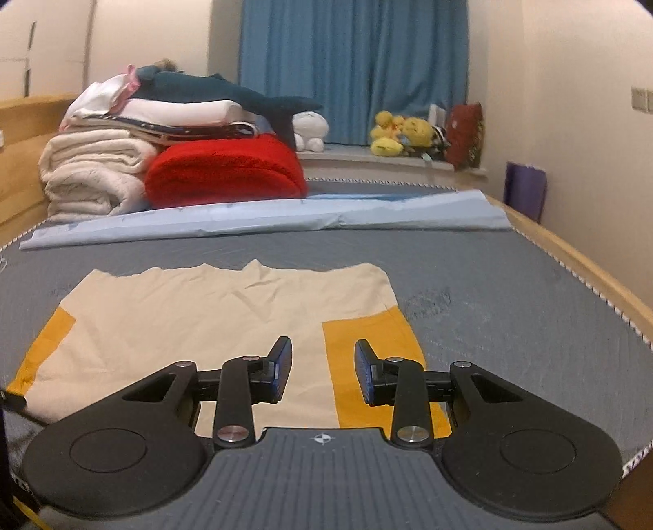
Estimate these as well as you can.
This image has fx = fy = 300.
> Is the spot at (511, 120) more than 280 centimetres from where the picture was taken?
No
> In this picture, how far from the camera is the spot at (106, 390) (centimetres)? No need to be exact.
Roughly 27 centimetres
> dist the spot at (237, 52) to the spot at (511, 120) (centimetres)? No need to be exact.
Roughly 184 centimetres
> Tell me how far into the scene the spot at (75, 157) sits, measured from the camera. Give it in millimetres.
Roughly 871 millimetres
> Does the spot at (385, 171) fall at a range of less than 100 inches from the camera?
Yes
